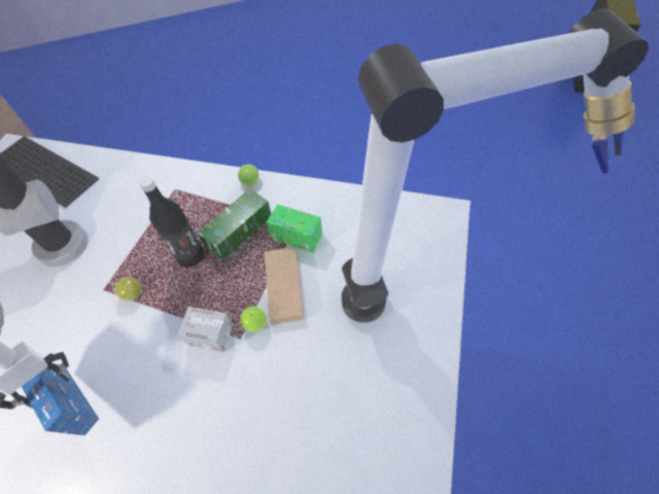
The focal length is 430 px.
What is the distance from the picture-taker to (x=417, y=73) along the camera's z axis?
1.682 feet

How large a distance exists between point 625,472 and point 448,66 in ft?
5.198

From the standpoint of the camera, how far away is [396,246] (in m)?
1.149

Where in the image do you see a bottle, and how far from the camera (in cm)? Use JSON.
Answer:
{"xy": [172, 225], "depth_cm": 98.8}

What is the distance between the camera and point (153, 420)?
936 mm

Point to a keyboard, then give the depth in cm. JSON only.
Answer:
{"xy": [48, 170], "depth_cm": 132.7}

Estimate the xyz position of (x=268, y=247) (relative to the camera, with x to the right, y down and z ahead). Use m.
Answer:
(-0.165, 0.001, 1.162)

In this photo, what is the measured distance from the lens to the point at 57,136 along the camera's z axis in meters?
2.452

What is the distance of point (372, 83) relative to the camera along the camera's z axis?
1.757 feet

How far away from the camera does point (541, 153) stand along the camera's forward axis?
7.333 feet

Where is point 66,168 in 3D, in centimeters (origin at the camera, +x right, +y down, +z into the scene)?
(-81.3, -24.3, 133.3)

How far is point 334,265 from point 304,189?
271 mm

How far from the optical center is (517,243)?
1.951 metres

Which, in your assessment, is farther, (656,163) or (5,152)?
(656,163)

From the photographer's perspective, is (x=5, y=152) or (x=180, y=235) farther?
(x=5, y=152)

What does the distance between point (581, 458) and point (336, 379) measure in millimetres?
1080

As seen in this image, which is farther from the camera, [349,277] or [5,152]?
[5,152]

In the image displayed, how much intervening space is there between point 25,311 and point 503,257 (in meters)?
1.749

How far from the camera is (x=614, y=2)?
2.216 meters

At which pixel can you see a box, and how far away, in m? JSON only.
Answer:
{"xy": [205, 329], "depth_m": 0.968}
